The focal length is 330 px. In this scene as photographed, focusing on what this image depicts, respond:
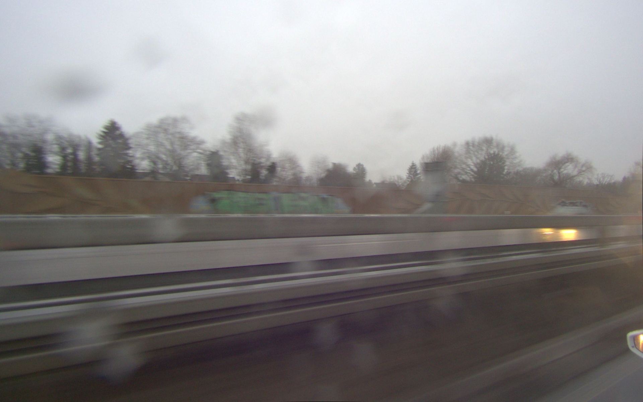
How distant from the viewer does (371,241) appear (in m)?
3.42

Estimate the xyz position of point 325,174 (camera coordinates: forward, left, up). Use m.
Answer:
(72.73, -0.36, 6.10)

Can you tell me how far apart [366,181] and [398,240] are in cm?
6129

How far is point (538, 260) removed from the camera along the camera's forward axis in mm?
4399

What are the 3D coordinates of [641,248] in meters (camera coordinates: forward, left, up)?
(6.52, -6.28, -0.86)

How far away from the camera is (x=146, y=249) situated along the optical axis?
234cm

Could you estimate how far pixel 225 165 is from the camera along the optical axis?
59037 mm

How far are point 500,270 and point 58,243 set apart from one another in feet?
14.2

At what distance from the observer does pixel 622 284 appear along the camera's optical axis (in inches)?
244

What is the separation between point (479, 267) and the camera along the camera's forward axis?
379 centimetres

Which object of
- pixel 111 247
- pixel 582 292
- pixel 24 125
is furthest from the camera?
pixel 24 125

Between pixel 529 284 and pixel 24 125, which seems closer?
pixel 529 284

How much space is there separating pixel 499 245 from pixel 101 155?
3347 inches

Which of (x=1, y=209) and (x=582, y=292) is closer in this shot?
(x=582, y=292)

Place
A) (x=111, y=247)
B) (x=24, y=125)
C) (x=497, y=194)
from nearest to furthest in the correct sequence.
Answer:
1. (x=111, y=247)
2. (x=497, y=194)
3. (x=24, y=125)

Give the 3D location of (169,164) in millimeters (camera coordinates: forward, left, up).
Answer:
(56369, 26422, 6350)

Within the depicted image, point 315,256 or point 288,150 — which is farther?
point 288,150

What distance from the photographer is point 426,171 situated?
28.0 m

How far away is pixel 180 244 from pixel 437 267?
2.72 meters

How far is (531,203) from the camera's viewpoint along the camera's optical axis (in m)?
44.4

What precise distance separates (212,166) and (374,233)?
59407mm

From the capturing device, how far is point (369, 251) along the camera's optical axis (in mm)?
3793

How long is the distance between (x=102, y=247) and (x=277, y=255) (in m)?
1.27
